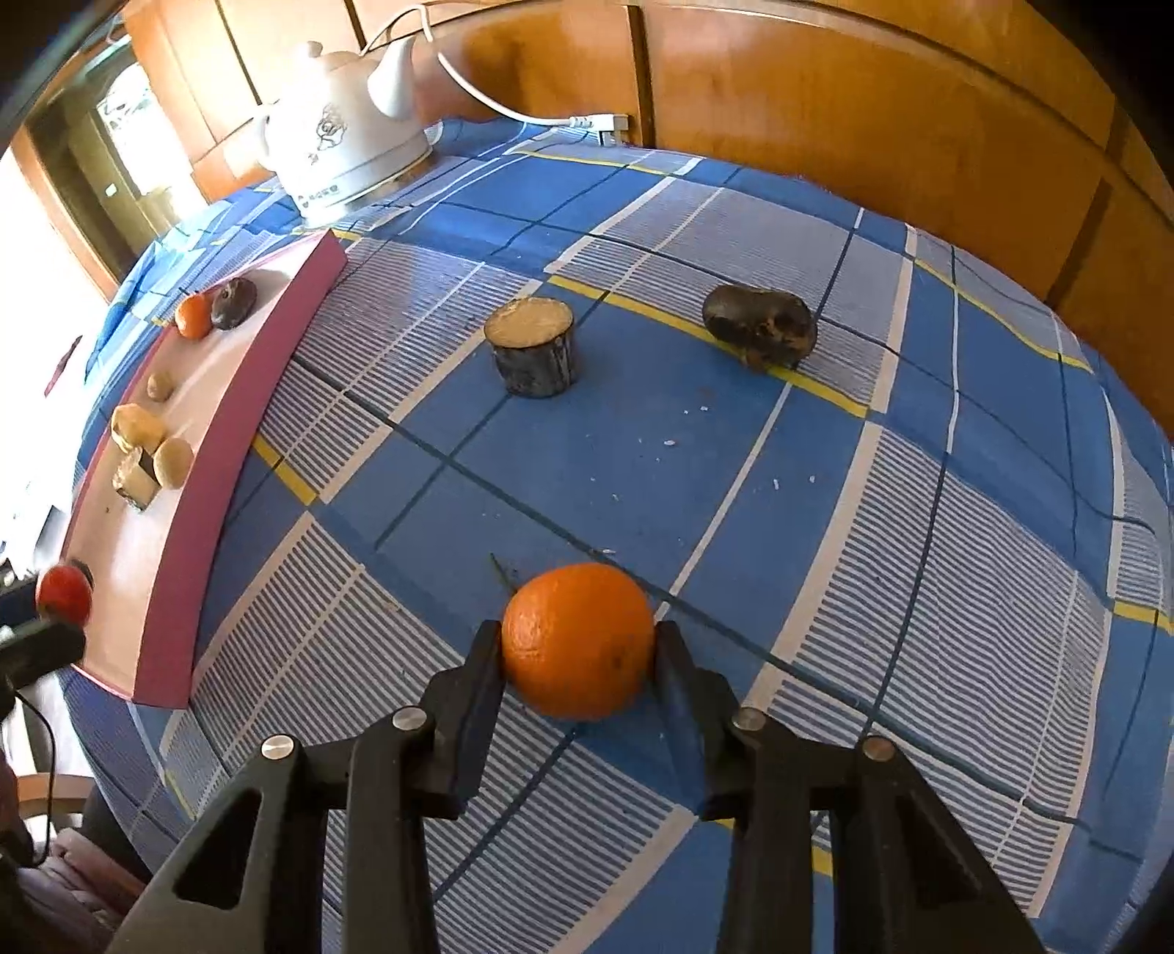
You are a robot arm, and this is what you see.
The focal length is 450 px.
To pick up the round orange at (577,630), how wide is it across?
1.4 inches or so.

What's the z-distance of the round orange at (577,630) from the camera?
That's 3.9 inches.

Based on this photo, what's the distance between the round orange at (577,630) and the blue checked cloth at (915,534)?
Roughly 5.1 inches.

